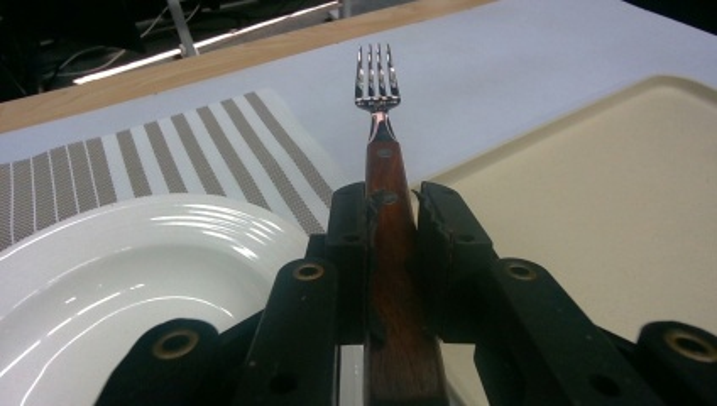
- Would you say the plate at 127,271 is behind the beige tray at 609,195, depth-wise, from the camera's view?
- no
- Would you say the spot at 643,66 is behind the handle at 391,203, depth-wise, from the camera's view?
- yes
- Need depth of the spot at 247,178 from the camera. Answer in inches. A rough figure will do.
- around 11 in
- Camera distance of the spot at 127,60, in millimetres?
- around 1492 mm
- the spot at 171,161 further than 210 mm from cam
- yes
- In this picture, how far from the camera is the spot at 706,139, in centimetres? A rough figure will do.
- around 31 cm
